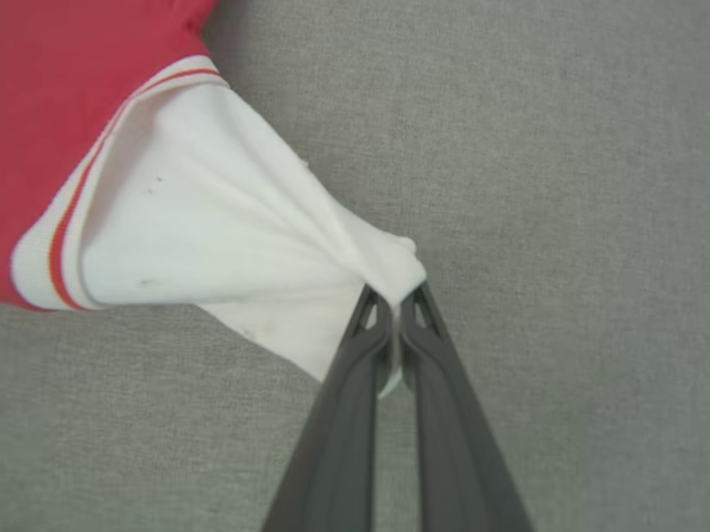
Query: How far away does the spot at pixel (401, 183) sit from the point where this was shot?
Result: 7.2 inches
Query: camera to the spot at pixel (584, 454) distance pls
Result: 6.5 inches
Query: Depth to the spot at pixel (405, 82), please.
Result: 7.7 inches
